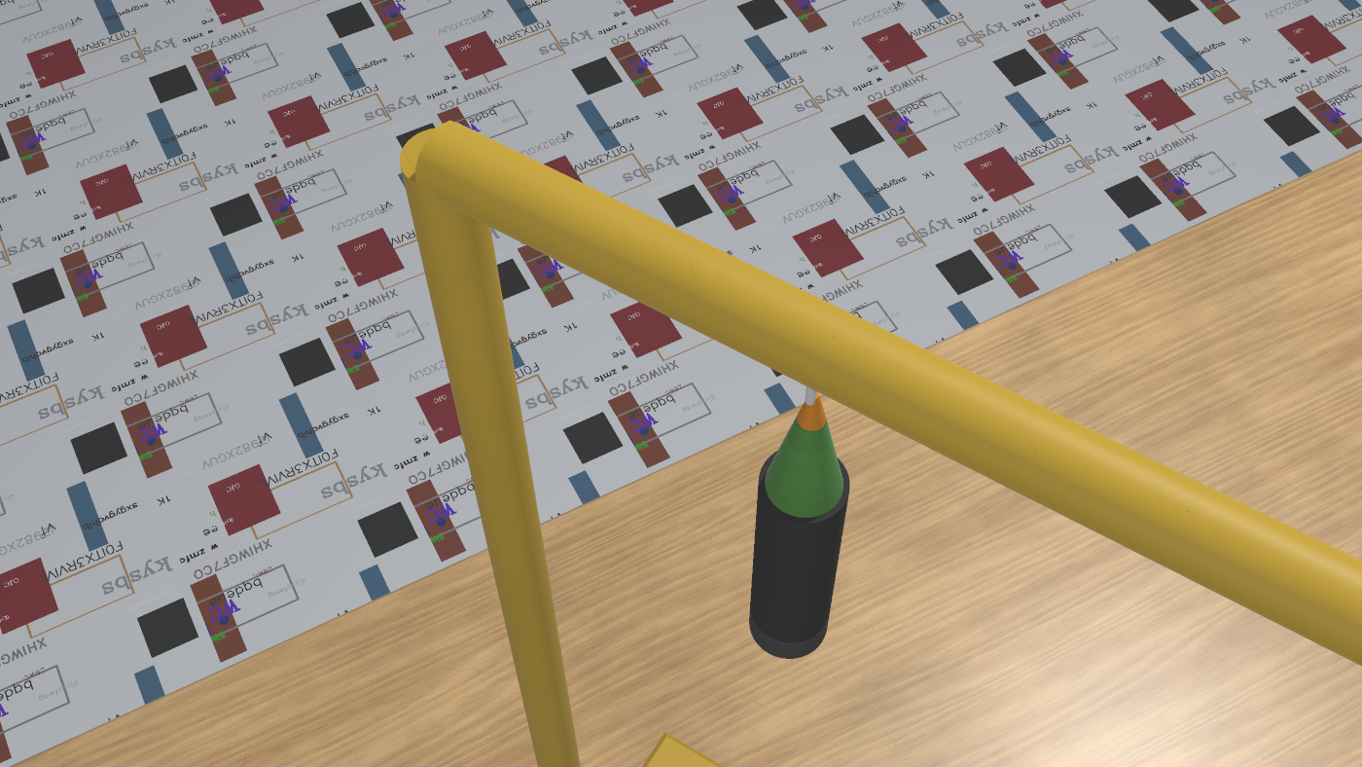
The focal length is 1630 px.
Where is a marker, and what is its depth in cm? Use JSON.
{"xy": [798, 537], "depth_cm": 28.0}
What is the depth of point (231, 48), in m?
2.058
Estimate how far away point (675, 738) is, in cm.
68.0
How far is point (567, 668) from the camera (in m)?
0.709
